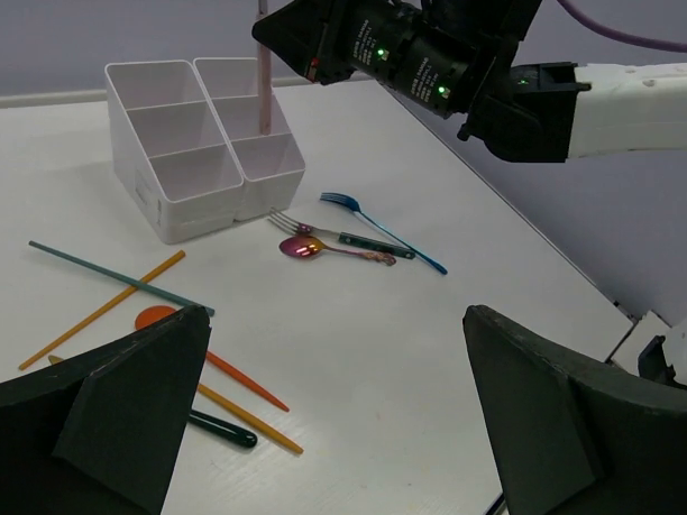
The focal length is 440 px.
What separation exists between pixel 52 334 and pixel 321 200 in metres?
0.368

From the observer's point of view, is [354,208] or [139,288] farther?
[354,208]

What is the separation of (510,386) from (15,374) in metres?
0.411

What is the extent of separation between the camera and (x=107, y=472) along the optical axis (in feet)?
0.297

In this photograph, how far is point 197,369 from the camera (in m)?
0.140

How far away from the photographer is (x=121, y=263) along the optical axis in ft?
1.522

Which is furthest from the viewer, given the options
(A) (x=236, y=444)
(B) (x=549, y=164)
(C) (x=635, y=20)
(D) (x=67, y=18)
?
(B) (x=549, y=164)

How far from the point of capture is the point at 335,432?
1.395 ft

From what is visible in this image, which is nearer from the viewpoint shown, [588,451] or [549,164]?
[588,451]

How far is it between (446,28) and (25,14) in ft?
1.682

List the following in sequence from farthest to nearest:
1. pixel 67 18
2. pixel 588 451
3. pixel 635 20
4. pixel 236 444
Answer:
pixel 635 20
pixel 67 18
pixel 236 444
pixel 588 451

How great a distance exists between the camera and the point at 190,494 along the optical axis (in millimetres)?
352

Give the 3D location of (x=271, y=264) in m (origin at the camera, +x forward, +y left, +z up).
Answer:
(0.532, 0.087, -0.008)

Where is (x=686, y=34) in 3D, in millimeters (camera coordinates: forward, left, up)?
(605, -480, 312)

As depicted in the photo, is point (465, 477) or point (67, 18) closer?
point (465, 477)

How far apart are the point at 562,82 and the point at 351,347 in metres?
0.327

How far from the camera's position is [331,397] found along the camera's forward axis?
0.448 metres

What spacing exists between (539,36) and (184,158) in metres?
0.631

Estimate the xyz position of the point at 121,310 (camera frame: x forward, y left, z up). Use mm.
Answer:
(431, 217, -52)

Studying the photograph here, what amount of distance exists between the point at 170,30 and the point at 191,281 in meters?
0.404

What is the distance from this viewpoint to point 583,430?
75mm

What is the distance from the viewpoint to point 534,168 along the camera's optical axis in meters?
0.817

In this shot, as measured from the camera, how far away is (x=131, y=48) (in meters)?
0.633
